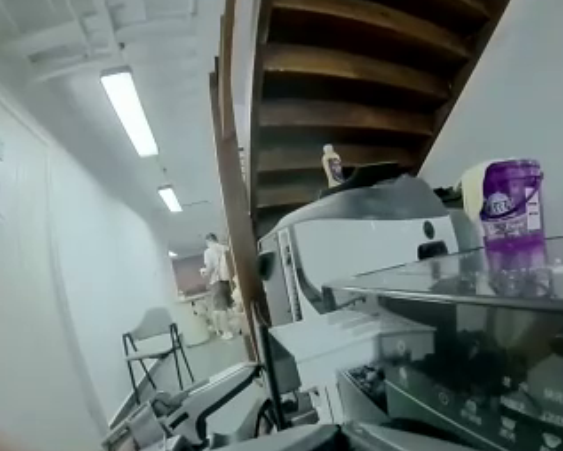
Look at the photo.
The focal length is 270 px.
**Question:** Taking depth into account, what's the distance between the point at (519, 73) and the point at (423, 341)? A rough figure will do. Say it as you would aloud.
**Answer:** One hundred seventy centimetres.

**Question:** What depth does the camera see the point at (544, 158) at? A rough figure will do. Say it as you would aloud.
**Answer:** Ninety-eight centimetres.

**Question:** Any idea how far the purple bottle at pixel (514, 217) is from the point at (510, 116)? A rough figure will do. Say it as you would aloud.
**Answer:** One hundred twenty-one centimetres.

